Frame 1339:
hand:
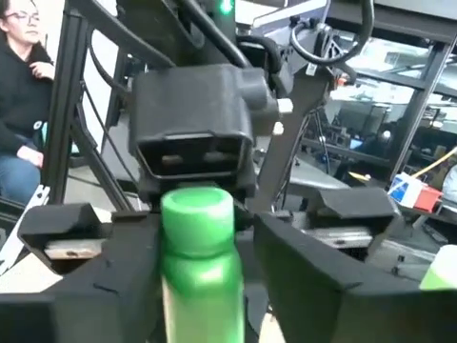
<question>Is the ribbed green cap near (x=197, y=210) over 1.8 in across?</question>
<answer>No.</answer>
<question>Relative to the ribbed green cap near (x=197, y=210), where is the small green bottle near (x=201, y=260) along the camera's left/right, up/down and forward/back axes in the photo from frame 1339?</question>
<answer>Right by 0.1 in, down by 0.6 in, forward by 0.1 in.</answer>
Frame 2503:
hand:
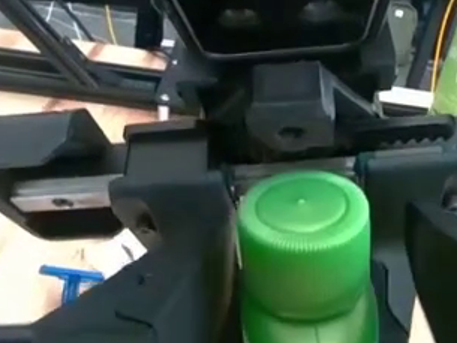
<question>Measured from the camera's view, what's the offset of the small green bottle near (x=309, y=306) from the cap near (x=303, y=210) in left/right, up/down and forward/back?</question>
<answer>Right by 0.0 in, down by 0.6 in, back by 0.1 in.</answer>
